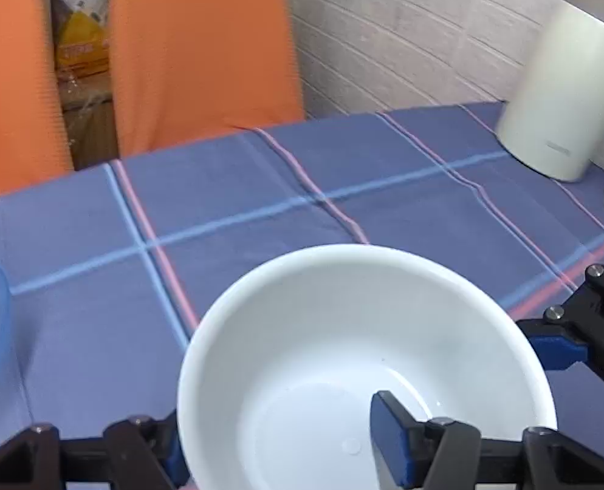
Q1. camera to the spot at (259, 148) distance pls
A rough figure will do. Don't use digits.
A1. forty-two centimetres

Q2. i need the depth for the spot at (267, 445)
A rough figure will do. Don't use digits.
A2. fourteen centimetres

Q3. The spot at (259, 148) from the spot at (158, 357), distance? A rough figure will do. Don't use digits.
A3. twenty-four centimetres

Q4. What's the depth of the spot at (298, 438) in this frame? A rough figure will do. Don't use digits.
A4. fourteen centimetres

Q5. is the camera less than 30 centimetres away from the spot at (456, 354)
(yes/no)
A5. yes

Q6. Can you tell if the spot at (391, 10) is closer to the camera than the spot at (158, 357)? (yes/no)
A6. no

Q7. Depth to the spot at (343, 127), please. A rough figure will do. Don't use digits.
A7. forty-eight centimetres

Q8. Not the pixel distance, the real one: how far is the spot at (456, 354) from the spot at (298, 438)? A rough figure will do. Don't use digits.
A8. six centimetres

